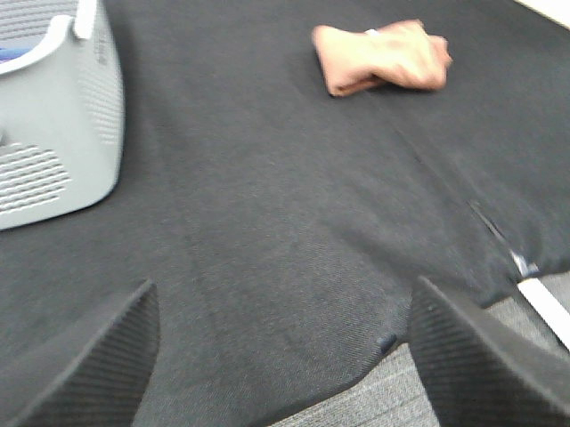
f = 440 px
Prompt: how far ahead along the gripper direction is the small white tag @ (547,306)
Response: 23.6 centimeters

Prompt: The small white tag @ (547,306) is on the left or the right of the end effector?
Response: Right

